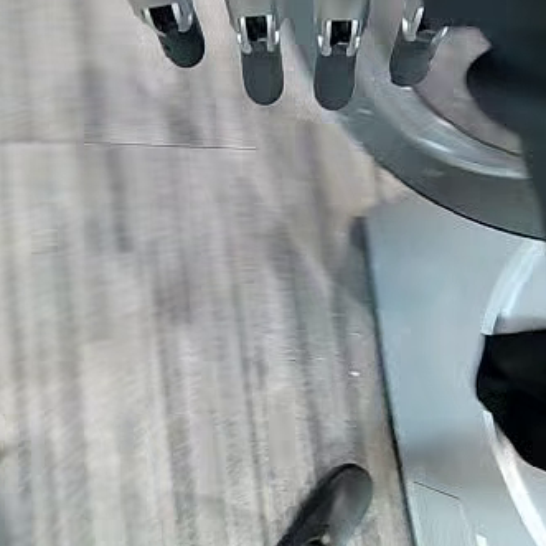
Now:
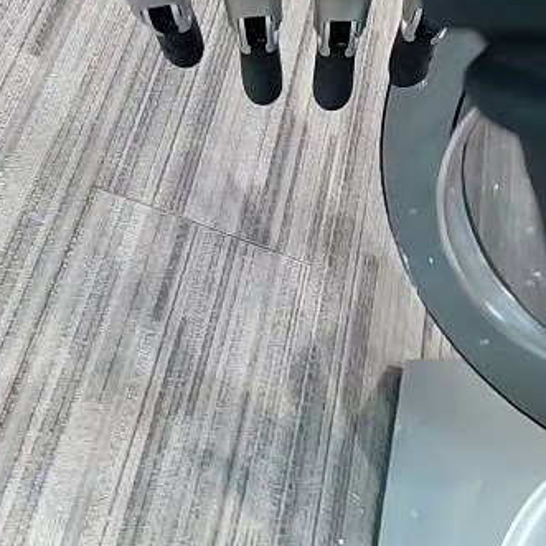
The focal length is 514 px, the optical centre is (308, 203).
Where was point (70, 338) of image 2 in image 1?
[49, 294]
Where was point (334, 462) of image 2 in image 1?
[331, 315]
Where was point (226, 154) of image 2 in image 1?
[125, 60]
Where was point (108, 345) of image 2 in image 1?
[89, 288]
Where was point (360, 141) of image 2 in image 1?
hidden
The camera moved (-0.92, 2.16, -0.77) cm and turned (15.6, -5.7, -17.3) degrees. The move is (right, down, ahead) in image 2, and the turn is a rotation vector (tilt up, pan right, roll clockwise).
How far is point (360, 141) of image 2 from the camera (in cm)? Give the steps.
Same point in image 1: hidden, so can't triangulate
Depth ≈ 78.2 cm
